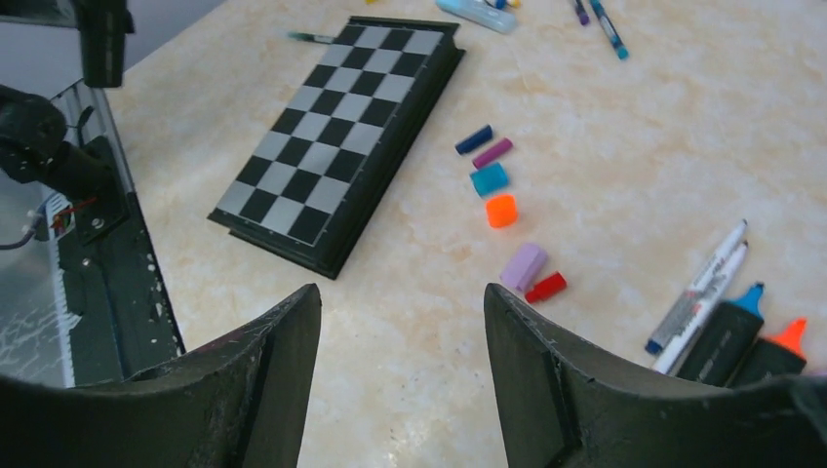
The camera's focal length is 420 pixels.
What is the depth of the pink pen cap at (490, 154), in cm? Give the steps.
Physical span ≈ 4.3 cm
Opposite edges: (474, 166), (510, 141)
Apparent span = √((510 - 474)² + (166 - 141)²) = 44 px
Distance from the camera = focal length × physical span / apparent span = 420 × 4.3 / 44 = 41.0 cm
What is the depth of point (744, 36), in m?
0.408
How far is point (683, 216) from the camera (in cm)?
34.5
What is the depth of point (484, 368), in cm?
33.6
